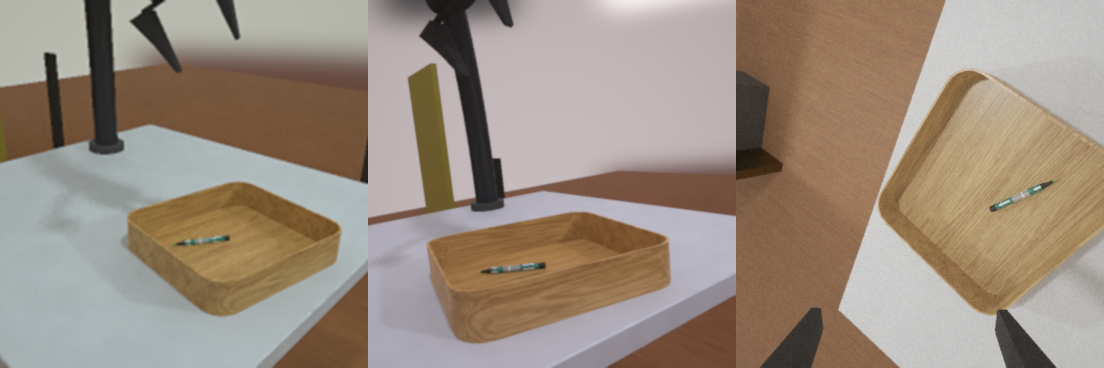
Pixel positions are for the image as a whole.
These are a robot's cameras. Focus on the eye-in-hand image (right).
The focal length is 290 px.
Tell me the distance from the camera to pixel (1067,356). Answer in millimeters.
approx. 418 millimeters
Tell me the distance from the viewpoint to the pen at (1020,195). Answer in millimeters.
approx. 391 millimeters
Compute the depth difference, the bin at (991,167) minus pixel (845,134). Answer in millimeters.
approx. -914 millimeters
